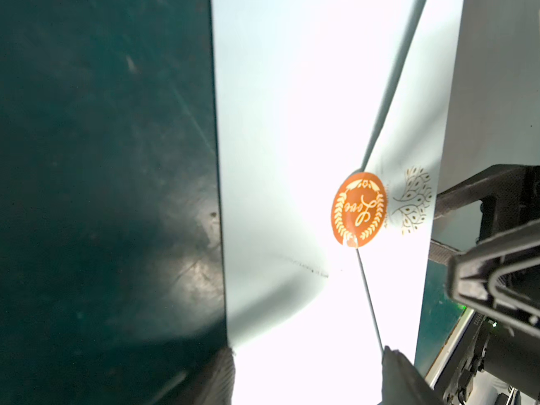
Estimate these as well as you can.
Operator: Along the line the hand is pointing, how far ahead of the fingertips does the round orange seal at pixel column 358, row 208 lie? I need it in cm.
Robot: 4.8 cm
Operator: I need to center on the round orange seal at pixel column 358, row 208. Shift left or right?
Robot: Right
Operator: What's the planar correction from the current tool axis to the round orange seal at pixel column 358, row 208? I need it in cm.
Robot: Right by 2.1 cm; up by 3.2 cm
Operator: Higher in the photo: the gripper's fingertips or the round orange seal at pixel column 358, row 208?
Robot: The round orange seal at pixel column 358, row 208
